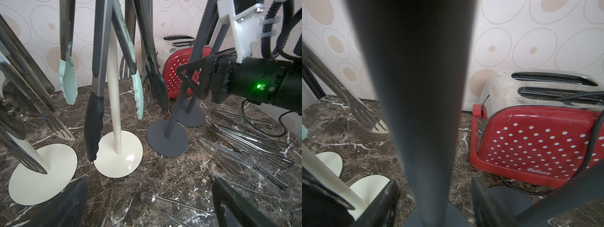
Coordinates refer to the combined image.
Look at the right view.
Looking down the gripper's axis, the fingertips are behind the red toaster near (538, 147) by 11.9 centimetres.
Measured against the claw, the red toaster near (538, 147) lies right.
